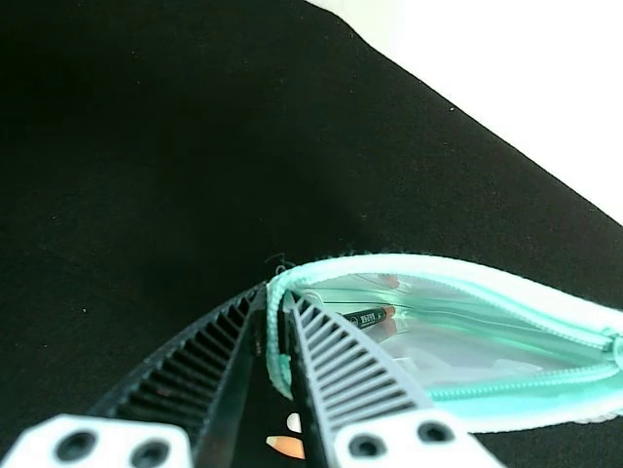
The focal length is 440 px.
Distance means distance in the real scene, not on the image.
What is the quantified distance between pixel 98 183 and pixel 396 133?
0.177 m

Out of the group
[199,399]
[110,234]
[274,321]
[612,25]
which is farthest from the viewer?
[612,25]

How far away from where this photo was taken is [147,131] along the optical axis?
24.6cm

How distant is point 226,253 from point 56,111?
0.382ft

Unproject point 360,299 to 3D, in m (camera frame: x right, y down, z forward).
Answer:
(0.025, 0.030, 0.189)

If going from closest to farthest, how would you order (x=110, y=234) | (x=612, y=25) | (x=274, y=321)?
(x=274, y=321) → (x=110, y=234) → (x=612, y=25)

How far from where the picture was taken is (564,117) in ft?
0.996

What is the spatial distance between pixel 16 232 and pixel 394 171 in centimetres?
21.5

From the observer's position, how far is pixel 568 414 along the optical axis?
0.479 ft

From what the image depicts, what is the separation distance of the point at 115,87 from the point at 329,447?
0.228 m

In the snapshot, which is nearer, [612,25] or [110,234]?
[110,234]

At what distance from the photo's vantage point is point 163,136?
0.248 m

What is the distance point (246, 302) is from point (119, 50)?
7.15 inches

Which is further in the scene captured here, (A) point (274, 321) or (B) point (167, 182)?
(B) point (167, 182)

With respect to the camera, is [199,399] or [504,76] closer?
[199,399]

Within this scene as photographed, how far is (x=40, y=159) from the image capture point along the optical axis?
0.234 meters

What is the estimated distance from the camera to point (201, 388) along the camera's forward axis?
0.093 m

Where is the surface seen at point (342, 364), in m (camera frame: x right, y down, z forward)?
(0.009, 0.031, 0.100)

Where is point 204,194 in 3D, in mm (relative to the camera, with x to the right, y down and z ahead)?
(-55, -19, 252)

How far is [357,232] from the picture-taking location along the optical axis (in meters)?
0.271

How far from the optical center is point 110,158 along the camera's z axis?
242mm

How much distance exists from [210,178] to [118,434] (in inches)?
7.59

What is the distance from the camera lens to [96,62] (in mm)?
241
